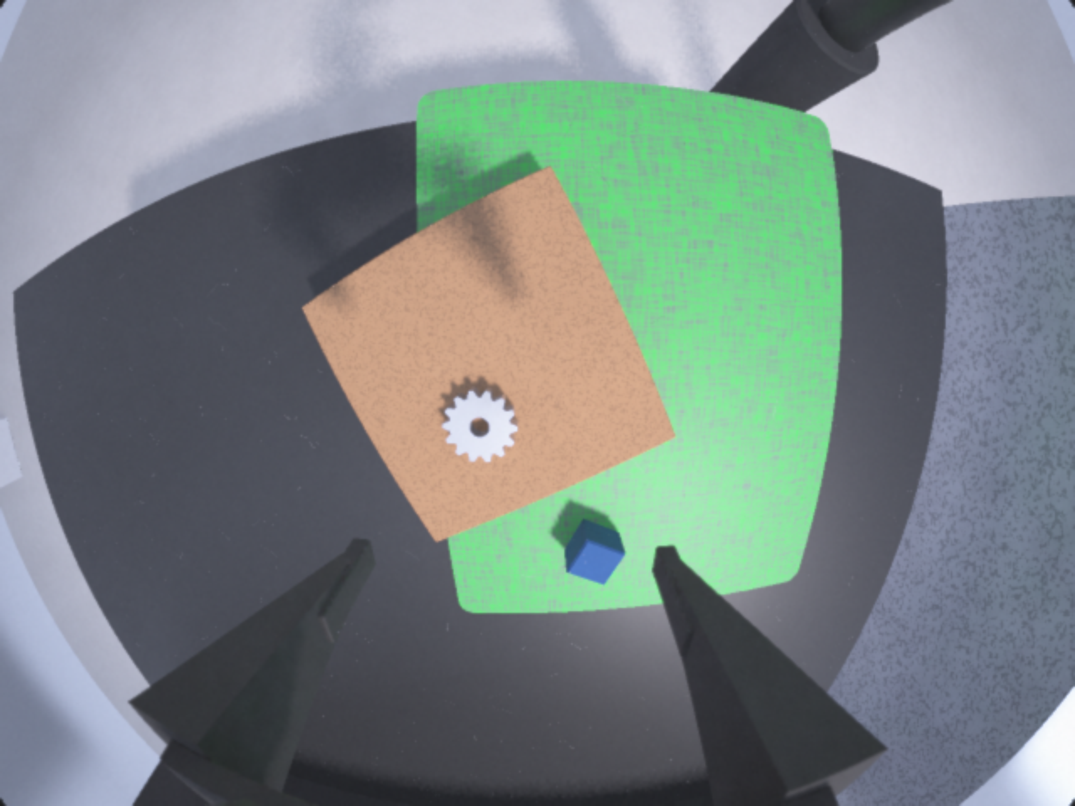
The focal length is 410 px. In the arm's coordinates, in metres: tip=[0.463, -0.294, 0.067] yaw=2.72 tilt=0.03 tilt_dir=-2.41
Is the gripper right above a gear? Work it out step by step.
Gear: pixel (476, 437)
Going straight down, the gripper lands at: (524, 430)
Gap right in the picture: about -0.027 m
Gap up in the picture: about -0.001 m
Picture right, in the arm's axes = (cos(yaw), sin(yaw)) = (cos(2.72), sin(2.72)) = (-0.912, 0.409)
Picture up, in the arm's axes = (-sin(yaw), cos(yaw)) = (-0.409, -0.912)
Move = gap right * picture right + gap up * picture up = -0.027 * (-0.912, 0.409) + (-0.001) * (-0.409, -0.912) = (0.025, -0.010) m
Target = tip + move = (0.463, -0.294) + (0.025, -0.010) = (0.488, -0.304) m
Length of the move = sqrt(0.025^2 + (-0.010)^2) = 0.027 m
Lined up (within 0.02 m)? 0.027 >= 0.02, so no
